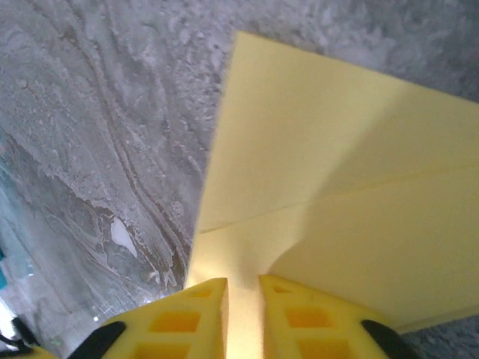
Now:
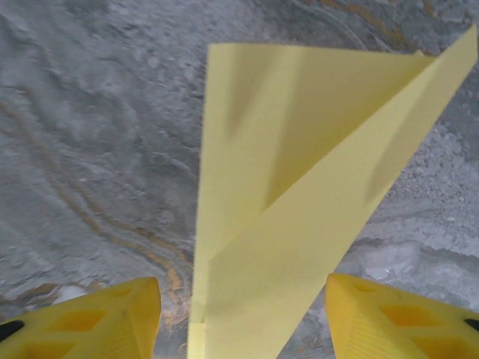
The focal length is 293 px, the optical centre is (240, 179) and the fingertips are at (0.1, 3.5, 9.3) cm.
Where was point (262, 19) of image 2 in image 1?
out of view
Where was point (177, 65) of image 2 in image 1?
[206, 45]
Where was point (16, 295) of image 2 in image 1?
[95, 206]
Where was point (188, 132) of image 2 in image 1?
[206, 133]
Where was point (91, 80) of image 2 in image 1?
[136, 46]
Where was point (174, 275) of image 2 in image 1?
[179, 260]
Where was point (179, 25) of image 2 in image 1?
out of view
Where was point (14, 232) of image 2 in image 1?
[94, 161]
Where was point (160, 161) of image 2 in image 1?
[179, 152]
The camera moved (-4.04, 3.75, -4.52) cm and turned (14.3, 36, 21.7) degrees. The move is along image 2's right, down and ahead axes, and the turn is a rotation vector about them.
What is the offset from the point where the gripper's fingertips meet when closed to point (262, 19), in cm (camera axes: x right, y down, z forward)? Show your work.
In image 1: out of view, so can't triangulate
Depth by eye ≈ 10.4 cm
Right of the camera = (x - centre x) · depth / focal length = (262 - 240) · 10.4 / 293 = 0.8 cm
Down from the camera = (y - centre y) · depth / focal length = (19 - 179) · 10.4 / 293 = -5.7 cm
From the fingertips = (right, down, depth) - fingertips = (0.8, -5.7, 10.4) - (0.1, 3.5, 9.3) = (0.7, -9.2, 1.1) cm
Is that point where the fingertips would close? no
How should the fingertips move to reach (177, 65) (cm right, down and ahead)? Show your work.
In image 1: (206, 45)
Lens distortion: small
With the camera's turn undone = (206, 45) rotated by (-14.3, -36, -21.7) degrees = (-67, 162)
Disparity in x = -67 - 177 = -244 px
Pixels from centre = -67 - 240 = -307 px
Depth = (focal length · move right - pixels from centre · move ahead) / disparity = (293 · (-4.04) - (-307) · (-4.52)) / (-244) = (-1183.72 - 1387.64) / (-244) = -2571.36 / (-244) = 10.5 cm
Right of the camera = (x - centre x) · depth / focal length = (177 - 240) · 10.5 / 293 = -2.3 cm
Down from the camera = (y - centre y) · depth / focal length = (65 - 179) · 10.5 / 293 = -4.1 cm
From the fingertips = (right, down, depth) - fingertips = (-2.3, -4.1, 10.5) - (0.1, 3.5, 9.3) = (-2.4, -7.6, 1.2) cm
Is that point where the fingertips would close? no
